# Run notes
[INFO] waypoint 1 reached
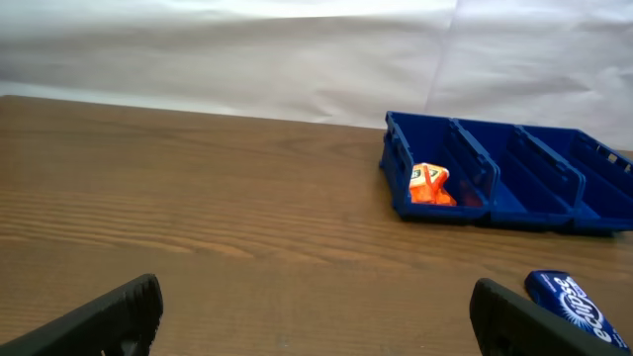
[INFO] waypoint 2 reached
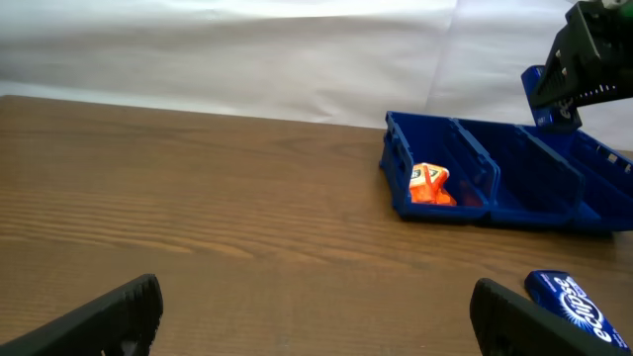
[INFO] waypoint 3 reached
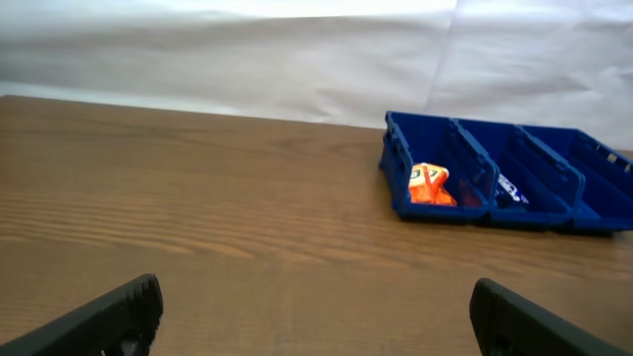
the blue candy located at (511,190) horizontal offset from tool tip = Right: 9.4 in
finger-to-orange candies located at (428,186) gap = 12.8 in
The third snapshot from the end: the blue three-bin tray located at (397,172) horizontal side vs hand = Right
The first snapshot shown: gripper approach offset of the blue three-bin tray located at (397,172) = 11.6 in
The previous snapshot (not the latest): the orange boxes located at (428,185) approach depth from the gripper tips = 11.0 in
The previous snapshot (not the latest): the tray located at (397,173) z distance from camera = 15.7 in
